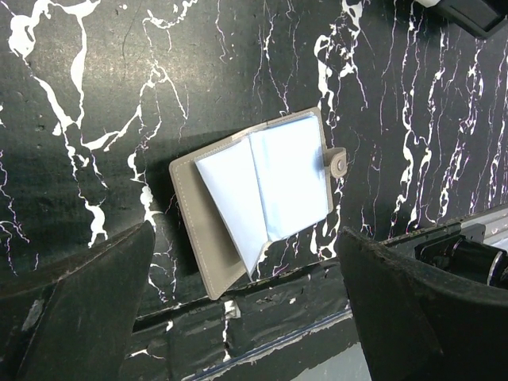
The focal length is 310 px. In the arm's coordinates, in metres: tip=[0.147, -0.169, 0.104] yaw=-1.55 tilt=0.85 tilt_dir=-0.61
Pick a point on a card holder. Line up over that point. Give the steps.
Card holder: pixel (254, 199)
Spot straight below the gripper: (192, 205)
Offset right in the image ≈ 0.058 m
Offset up in the image ≈ -0.007 m
Image right, in the arm's axes = (cos(yaw), sin(yaw)) = (cos(-1.55), sin(-1.55)) = (0.021, -1.000)
Image up, in the arm's axes = (-sin(yaw), cos(yaw)) = (1.000, 0.021)
Move = offset right · image right + offset up · image up = 0.058 · (0.021, -1.000) + (-0.007) · (1.000, 0.021) = (-0.006, -0.058) m
Target = tip + move = (0.147, -0.169) + (-0.006, -0.058) = (0.141, -0.227) m
Distance to move = √((-0.006)² + (-0.058)²) = 0.058 m
Lined up before the move (within 0.02 m)? 0.058 ≥ 0.02, so no
